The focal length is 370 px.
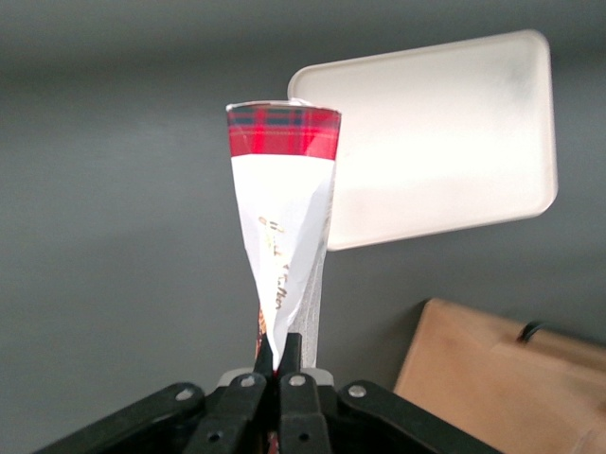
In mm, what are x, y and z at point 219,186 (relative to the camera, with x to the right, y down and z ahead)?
(-127, -66, 540)

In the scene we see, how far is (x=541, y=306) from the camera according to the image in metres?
0.596

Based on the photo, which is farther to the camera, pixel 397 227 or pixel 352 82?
pixel 397 227

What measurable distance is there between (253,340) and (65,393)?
308 millimetres

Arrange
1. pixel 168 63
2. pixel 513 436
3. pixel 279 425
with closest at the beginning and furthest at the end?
pixel 279 425 < pixel 513 436 < pixel 168 63

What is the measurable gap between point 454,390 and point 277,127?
0.435 m

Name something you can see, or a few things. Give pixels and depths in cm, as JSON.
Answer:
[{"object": "box", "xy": [284, 218], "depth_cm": 13.6}, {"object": "cream tray", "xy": [444, 142], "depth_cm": 54.5}]

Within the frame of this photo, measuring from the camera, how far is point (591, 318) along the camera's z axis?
0.604m

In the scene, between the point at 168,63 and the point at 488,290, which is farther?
the point at 488,290

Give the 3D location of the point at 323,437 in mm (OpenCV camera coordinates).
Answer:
(4, 48, 85)

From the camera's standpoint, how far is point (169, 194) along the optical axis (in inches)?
21.18

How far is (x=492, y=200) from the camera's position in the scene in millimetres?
563

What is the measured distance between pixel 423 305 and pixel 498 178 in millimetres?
227

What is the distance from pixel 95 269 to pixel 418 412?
22.39 inches

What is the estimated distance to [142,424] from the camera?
0.312ft

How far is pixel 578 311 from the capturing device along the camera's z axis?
60.1 cm

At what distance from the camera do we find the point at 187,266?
0.555m

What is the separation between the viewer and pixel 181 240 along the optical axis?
0.549 meters
